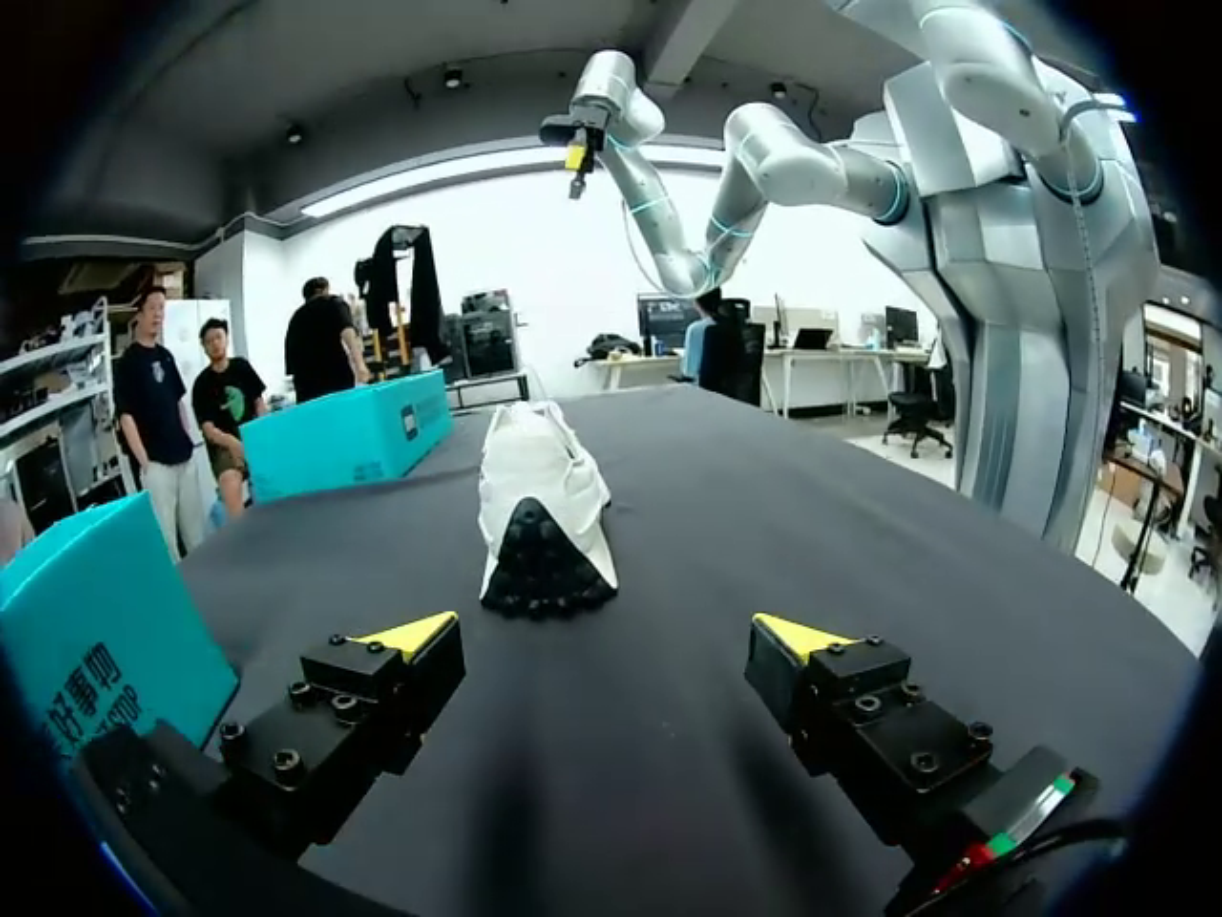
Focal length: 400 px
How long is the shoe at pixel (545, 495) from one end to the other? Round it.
About 13 cm.
